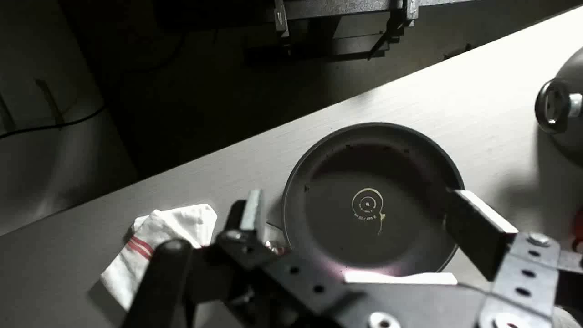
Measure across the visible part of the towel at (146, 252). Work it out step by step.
Real size ≈ 26.3 cm
Endpoints: (105, 286), (205, 204)
Size in pixels = √((205 − 105)² + (286 − 204)²) = 129 px
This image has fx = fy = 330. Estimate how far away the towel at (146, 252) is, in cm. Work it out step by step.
Depth = focal length × real size / size in pixels = 330 × 26.3 / 129 = 67.3 cm
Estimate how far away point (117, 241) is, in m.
0.668
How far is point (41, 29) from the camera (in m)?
1.200
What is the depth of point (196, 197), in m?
0.647
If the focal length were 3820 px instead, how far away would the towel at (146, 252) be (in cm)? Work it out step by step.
Depth = focal length × real size / size in pixels = 3820 × 26.3 / 129 = 778.8 cm
